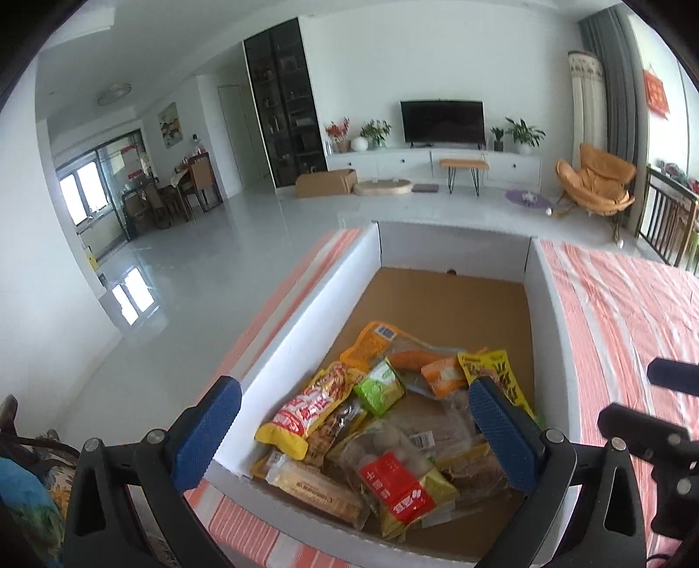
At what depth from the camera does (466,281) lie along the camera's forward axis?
45.7cm

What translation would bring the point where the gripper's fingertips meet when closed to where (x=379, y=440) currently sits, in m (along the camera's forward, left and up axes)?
(0.083, -0.023, -0.088)

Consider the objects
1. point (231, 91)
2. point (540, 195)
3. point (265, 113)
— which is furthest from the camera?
point (231, 91)

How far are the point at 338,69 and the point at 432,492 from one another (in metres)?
3.400

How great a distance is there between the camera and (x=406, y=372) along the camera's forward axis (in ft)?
1.048

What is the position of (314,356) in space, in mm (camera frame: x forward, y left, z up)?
(343, 51, -73)

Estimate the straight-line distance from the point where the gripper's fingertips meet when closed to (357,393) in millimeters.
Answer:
171

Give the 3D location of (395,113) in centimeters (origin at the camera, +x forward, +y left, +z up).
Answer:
(238.1, -45.6, 201.8)

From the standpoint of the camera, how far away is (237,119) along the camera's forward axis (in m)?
3.270

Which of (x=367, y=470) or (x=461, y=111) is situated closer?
(x=367, y=470)

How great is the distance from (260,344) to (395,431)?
0.872 feet

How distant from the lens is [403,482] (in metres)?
0.170

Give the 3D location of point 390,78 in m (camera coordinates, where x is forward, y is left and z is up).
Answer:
(2.136, -0.395, 2.367)

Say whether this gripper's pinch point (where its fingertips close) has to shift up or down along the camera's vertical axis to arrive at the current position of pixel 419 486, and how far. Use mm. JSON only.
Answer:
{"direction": "down", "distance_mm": 107}

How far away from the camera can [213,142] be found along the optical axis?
3106mm

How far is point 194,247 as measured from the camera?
2.612 m

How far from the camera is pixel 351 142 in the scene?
268.9 centimetres

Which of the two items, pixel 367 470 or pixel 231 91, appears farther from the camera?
pixel 231 91

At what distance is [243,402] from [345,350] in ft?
0.587

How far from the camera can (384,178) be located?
107.78 inches

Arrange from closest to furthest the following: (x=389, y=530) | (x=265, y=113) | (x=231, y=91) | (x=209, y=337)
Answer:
(x=389, y=530)
(x=209, y=337)
(x=265, y=113)
(x=231, y=91)

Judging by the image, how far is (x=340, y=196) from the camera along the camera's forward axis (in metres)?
2.764

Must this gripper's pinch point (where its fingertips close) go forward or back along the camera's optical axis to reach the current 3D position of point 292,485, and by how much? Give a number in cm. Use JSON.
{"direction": "forward", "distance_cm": 6.2}

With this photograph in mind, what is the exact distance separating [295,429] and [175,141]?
498.7 cm

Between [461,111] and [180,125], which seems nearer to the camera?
[461,111]

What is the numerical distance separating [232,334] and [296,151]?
2.513 metres

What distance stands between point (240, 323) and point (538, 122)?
128.49 inches
